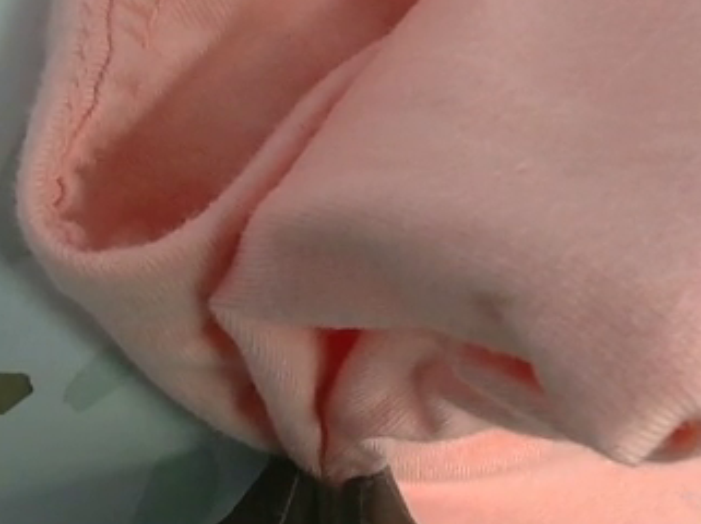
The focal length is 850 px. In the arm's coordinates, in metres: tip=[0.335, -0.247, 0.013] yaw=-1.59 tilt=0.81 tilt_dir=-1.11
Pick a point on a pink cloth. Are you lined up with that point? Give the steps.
Pink cloth: pixel (512, 147)
Going straight down, the gripper lands at: (309, 444)
Error right in the image ≈ -0.001 m
Error up in the image ≈ 0.064 m
Image right, in the arm's axes = (cos(yaw), sin(yaw)) = (cos(-1.59), sin(-1.59)) = (-0.019, -1.000)
Image up, in the arm's axes = (-sin(yaw), cos(yaw)) = (1.000, -0.019)
Move = error right * image right + error up * image up = -0.001 * (-0.019, -1.000) + 0.064 * (1.000, -0.019) = (0.064, 0.000) m
Goal = tip + move = (0.335, -0.247) + (0.064, 0.000) = (0.399, -0.247) m
Length of the move = sqrt(0.064^2 + 0.000^2) = 0.064 m
Lined up (within 0.02 m)? 0.064 >= 0.02, so no
